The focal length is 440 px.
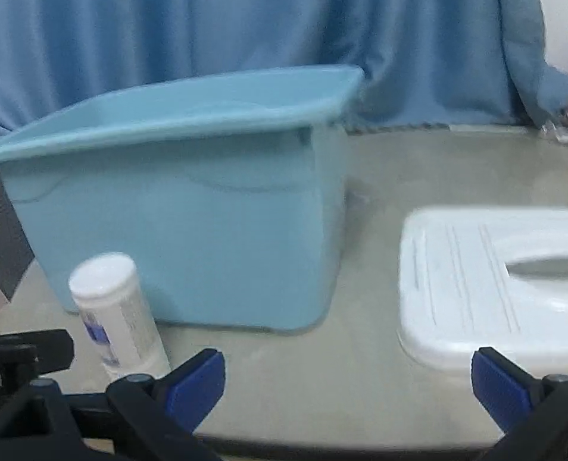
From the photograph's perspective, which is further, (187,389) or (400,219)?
(400,219)

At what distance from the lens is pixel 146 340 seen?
0.28m

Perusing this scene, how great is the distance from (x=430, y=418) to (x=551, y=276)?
184mm

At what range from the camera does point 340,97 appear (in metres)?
0.25

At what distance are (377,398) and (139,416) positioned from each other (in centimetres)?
22.4

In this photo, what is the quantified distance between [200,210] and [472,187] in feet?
1.33

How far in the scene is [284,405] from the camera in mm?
274

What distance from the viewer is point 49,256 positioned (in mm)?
357

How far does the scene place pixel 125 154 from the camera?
0.28m

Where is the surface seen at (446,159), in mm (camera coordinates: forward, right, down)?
(666, 256, -115)

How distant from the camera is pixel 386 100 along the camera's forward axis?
0.83 metres

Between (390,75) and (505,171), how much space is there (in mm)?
310

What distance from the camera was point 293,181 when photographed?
0.885 feet

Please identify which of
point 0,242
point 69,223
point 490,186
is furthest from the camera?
point 0,242

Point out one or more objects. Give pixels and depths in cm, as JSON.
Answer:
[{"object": "bin", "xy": [189, 201], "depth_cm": 29.0}, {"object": "white lid", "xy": [564, 279], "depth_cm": 32.7}, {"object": "bottle", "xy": [117, 317], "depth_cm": 26.2}]

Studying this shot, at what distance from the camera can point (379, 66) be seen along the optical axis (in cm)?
77.4

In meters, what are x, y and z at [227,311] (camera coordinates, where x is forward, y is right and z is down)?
(0.336, -0.044, 0.061)

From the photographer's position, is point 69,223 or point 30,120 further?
point 30,120
